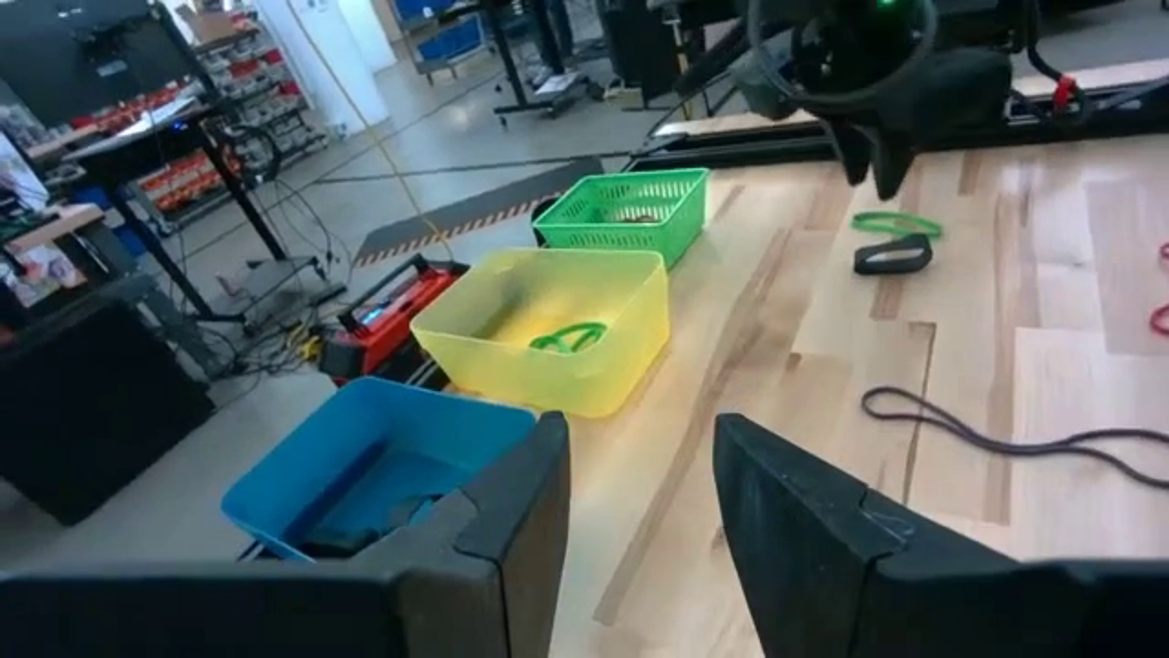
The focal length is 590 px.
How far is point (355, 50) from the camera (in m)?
5.466
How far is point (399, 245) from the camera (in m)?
3.278
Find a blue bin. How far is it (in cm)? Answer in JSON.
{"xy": [395, 441], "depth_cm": 45.5}
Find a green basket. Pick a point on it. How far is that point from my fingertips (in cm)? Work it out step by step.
Where the fingertips would meet: at (644, 438), depth ≈ 11.0 cm
Green basket: at (610, 198), depth ≈ 65.6 cm
Ahead = object depth − fingertip depth = 65.6 − 11.0 = 54.6 cm
Right of the fingertips ≈ 1.3 cm
Down from the fingertips ≈ -17.0 cm
Total distance = √(ahead² + right² + down²) = √(54.6² + 1.3² + (-17.0)²) = 57.2 cm
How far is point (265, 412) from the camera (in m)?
2.276
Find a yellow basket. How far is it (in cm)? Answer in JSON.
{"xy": [534, 291], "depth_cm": 55.4}
